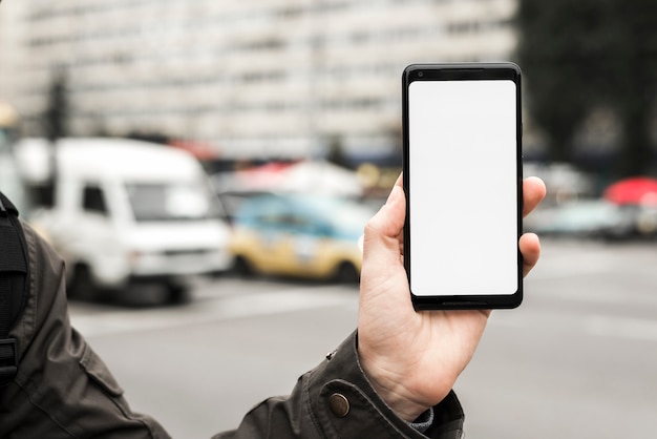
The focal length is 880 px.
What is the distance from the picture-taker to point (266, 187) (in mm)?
24656

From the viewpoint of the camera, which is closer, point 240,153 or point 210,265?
point 210,265

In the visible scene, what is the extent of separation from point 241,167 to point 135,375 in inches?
2124

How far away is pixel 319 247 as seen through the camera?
14648 mm

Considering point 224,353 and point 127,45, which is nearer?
point 224,353

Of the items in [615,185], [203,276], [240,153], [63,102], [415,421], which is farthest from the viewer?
[240,153]

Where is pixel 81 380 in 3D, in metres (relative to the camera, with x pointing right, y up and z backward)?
(-0.42, -0.27, -1.50)

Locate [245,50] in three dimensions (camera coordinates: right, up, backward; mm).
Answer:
(-6171, 12459, -65312)

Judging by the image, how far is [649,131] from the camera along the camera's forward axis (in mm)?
37719

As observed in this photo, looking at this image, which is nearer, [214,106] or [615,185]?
[615,185]

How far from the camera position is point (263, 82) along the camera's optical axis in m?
64.3

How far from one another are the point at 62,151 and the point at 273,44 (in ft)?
170

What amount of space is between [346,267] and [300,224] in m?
1.19

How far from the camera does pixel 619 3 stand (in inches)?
1340

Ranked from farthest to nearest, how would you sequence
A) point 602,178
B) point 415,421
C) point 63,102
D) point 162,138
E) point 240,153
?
point 240,153 → point 602,178 → point 162,138 → point 63,102 → point 415,421

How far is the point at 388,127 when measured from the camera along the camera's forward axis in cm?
5409

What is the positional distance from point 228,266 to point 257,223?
9.29ft

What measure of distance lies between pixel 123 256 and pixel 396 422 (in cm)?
1071

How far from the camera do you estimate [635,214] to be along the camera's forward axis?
1085 inches

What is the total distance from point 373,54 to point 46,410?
57.4 m

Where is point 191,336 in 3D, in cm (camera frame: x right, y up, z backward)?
(-148, -126, -952)

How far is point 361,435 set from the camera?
51.6 inches

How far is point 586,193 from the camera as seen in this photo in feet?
119
